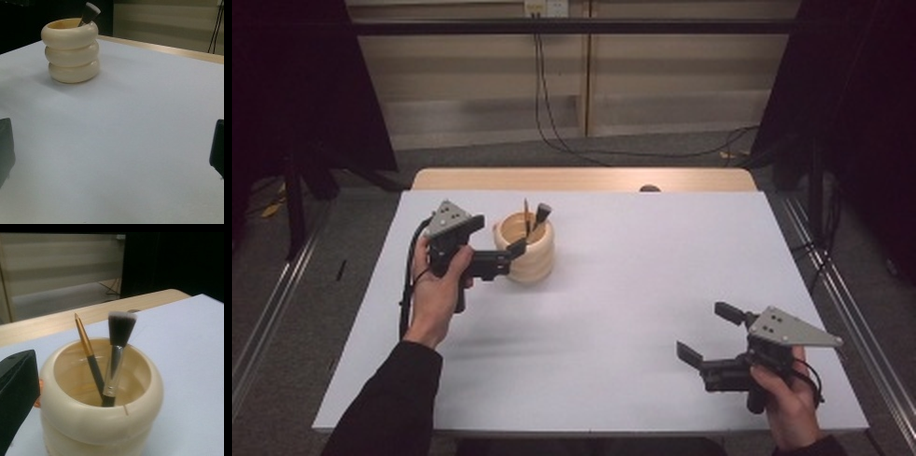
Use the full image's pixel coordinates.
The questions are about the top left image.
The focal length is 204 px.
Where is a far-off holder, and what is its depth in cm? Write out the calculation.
Location: (71, 53)
Endpoints: (45, 52), (98, 49)
Apparent span = sqrt((98 - 45)^2 + (52 - 49)^2) = 53 px
Physical span ≈ 9.6 cm
Depth = focal length * physical span / apparent span = 204 * 9.6 / 53 = 37.0 cm
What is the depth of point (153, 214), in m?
0.174
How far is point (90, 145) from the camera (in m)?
0.249
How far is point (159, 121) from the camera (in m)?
0.273
